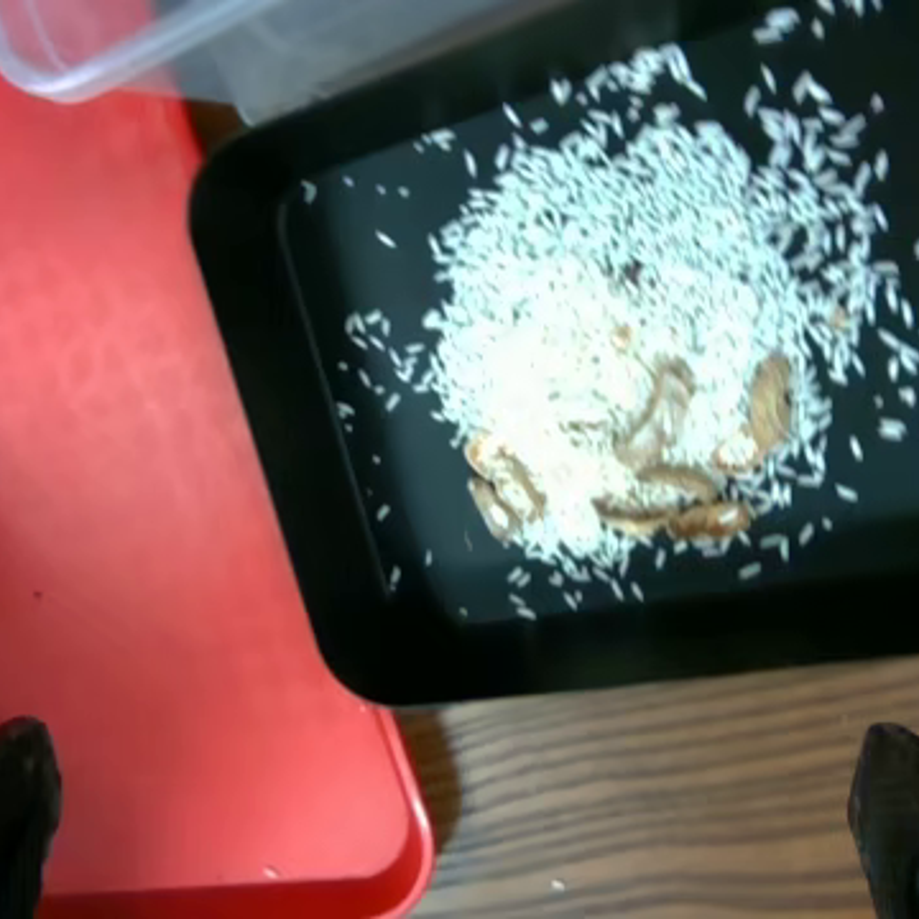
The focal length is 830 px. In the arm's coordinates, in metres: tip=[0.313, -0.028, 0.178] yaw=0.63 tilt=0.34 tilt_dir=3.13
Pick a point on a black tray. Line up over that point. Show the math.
Black tray: at (917, 578)
Spot straight below the gripper: (610, 445)
Offset right in the picture ≈ 0.094 m
Offset up in the picture ≈ -0.035 m
Picture right, in the arm's axes = (cos(yaw), sin(yaw)) = (cos(0.63), sin(0.63)) = (0.808, 0.589)
Picture up, in the arm's axes = (-sin(yaw), cos(yaw)) = (-0.589, 0.808)
Move = offset right * picture right + offset up * picture up = 0.094 * (0.808, 0.589) + (-0.035) * (-0.589, 0.808) = (0.097, 0.027) m
Goal = tip + move = (0.313, -0.028) + (0.097, 0.027) = (0.410, -0.001) m
Distance to move = sqrt(0.097^2 + 0.027^2) = 0.101 m
Lined up before the move (within 0.02 m)? 0.101 >= 0.02, so no
